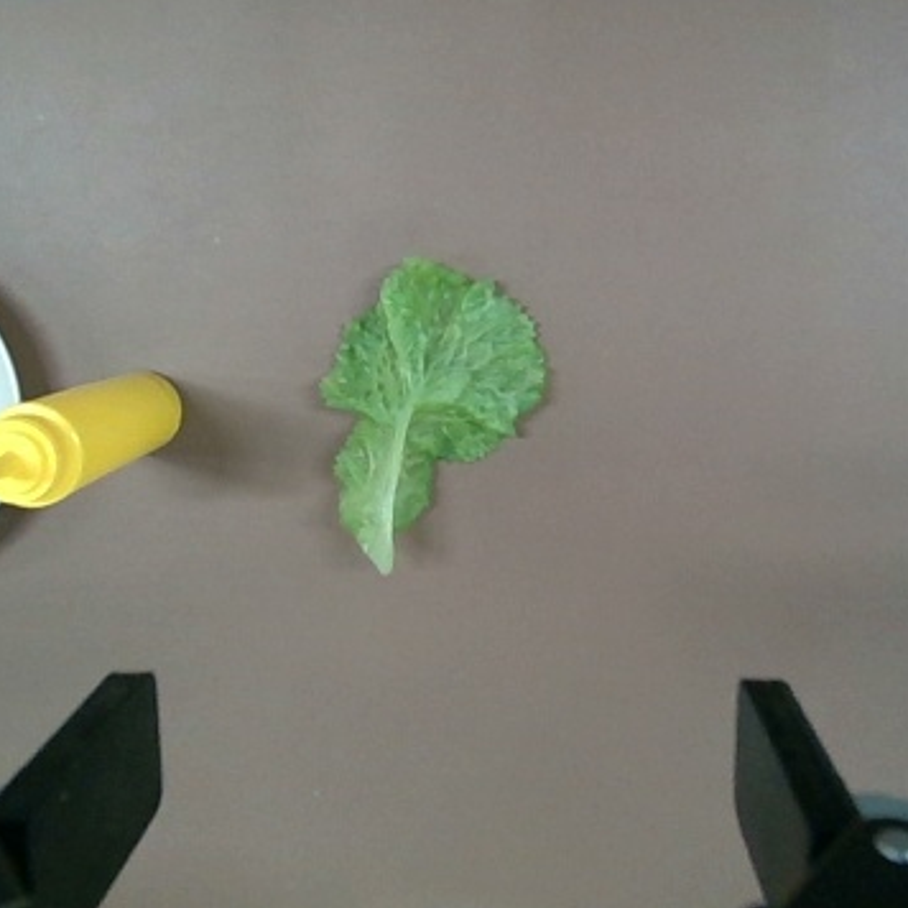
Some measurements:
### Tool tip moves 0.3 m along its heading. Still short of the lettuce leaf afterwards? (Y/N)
Y

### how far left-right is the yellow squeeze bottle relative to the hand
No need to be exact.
0.19 m left to line up with the yellow squeeze bottle.

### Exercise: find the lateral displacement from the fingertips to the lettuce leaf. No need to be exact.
Probably 0.03 m left.

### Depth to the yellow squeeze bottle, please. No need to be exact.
0.43 m, roughly.

